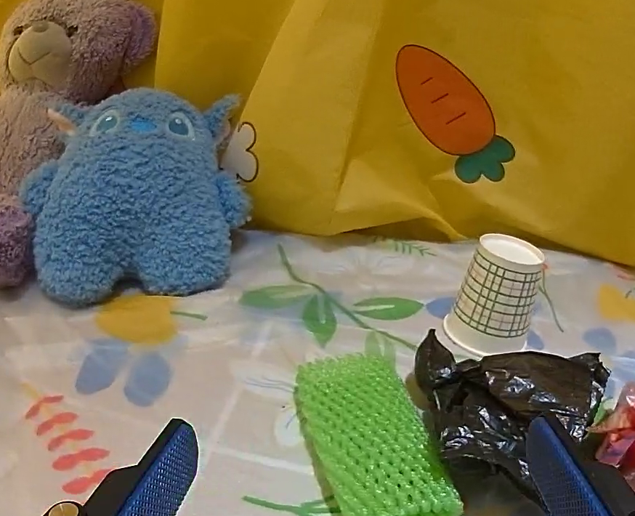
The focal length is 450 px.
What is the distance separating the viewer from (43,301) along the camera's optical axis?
0.303 m

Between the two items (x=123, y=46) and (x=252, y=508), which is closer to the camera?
(x=252, y=508)

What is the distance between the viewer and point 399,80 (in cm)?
40.2

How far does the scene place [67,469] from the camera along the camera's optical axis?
186 mm

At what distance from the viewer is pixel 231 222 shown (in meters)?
0.377

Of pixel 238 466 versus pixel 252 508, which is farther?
pixel 238 466

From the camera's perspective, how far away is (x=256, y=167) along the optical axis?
0.390 m

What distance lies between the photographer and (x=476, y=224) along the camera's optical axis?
46.5 centimetres

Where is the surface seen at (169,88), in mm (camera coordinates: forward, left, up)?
(408, 151, 173)

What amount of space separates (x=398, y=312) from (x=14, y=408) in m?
0.289

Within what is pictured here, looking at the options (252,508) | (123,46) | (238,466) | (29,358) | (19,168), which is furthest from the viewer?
(123,46)

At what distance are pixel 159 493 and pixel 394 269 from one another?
1.093 feet

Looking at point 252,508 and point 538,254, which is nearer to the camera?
point 252,508

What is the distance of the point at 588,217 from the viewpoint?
40.8 centimetres

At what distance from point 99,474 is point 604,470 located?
0.720ft

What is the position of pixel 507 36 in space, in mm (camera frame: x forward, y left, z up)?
(375, -182, 228)

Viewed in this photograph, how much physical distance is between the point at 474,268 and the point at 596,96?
231 millimetres

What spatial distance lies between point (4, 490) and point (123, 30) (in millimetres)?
438

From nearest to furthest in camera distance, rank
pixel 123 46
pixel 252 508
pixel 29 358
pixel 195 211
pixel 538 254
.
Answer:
pixel 252 508
pixel 29 358
pixel 538 254
pixel 195 211
pixel 123 46

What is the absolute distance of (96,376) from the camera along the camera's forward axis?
249 mm

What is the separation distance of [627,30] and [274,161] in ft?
1.166

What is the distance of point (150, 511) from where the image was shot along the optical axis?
0.268 feet

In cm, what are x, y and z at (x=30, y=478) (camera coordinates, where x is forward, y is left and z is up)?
(17.4, 15.4, -10.8)
